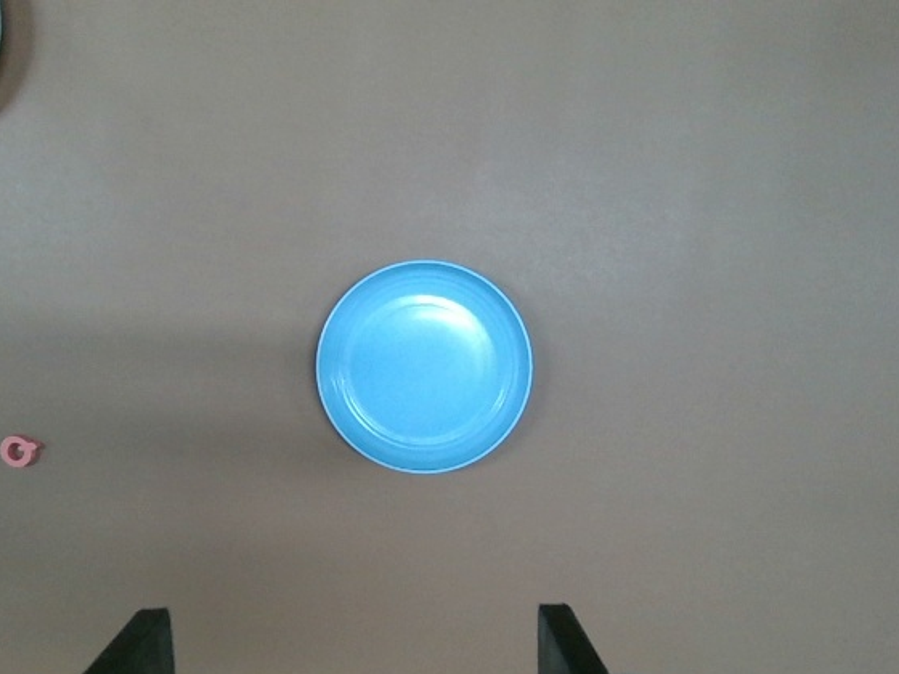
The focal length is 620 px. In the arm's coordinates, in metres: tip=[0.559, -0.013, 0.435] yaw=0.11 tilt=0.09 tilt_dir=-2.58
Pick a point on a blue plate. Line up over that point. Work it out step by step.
Blue plate: pixel (424, 368)
Spot straight below the gripper: (417, 381)
Error right in the picture ~ 0.006 m
Error up in the picture ~ 0.012 m
Picture right, in the arm's axes = (cos(yaw), sin(yaw)) = (cos(0.11), sin(0.11)) = (0.994, 0.110)
Picture up, in the arm's axes = (-sin(yaw), cos(yaw)) = (-0.110, 0.994)
Move = error right * picture right + error up * picture up = 0.006 * (0.994, 0.110) + 0.012 * (-0.110, 0.994) = (0.005, 0.013) m
New position = tip + move = (0.559, -0.013) + (0.005, 0.013) = (0.564, 0.000) m
Distance to move = sqrt(0.005**2 + 0.013**2) = 0.014 m
Lined up before the move (within 0.02 m)? 0.014 < 0.02, so yes
